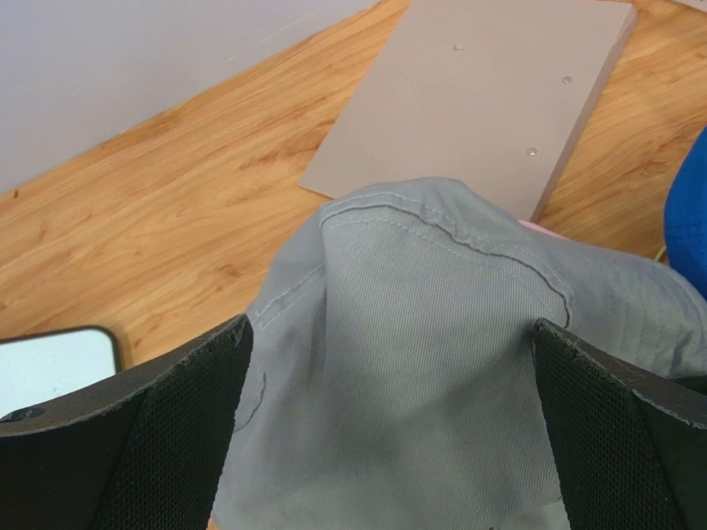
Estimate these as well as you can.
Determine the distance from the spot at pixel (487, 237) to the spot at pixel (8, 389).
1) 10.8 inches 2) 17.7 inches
2) 17.7 inches
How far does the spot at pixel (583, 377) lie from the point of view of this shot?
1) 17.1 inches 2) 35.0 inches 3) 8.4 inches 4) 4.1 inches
4) 4.1 inches
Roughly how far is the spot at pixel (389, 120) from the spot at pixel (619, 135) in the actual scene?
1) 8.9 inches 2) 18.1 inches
1) 8.9 inches
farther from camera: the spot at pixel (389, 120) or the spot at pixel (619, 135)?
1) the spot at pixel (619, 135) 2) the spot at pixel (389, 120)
2) the spot at pixel (389, 120)
